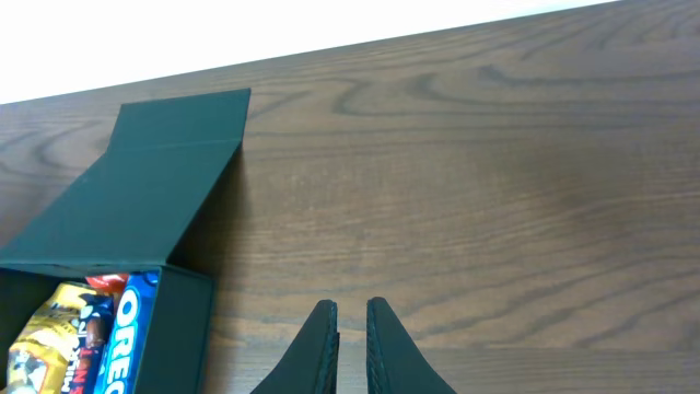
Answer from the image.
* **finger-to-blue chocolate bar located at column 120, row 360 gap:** 27.3cm
